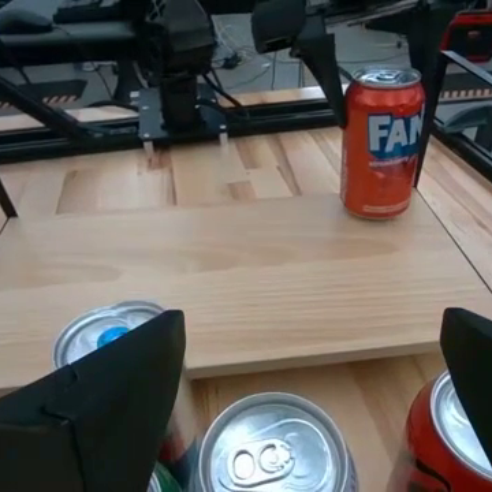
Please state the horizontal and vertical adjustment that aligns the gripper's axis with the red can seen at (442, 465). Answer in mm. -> 51 mm to the right and 77 mm down
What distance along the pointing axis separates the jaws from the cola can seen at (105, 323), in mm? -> 74 mm
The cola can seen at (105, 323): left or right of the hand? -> Left
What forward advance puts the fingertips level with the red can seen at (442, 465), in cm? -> 2.9 cm
